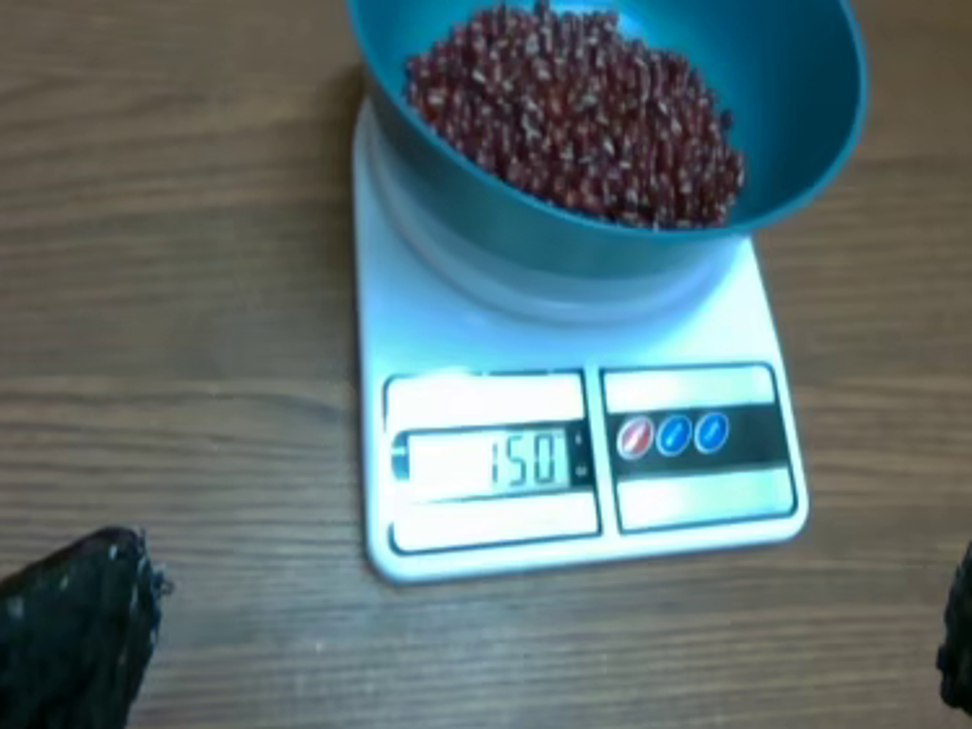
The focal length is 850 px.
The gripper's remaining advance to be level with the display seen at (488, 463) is 15 cm.
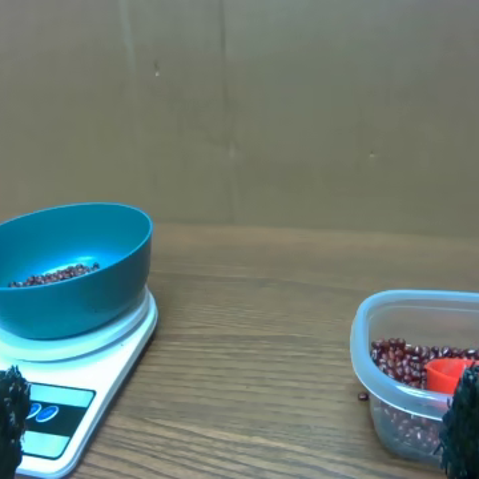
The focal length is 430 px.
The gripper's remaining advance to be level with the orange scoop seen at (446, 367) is 16 cm.
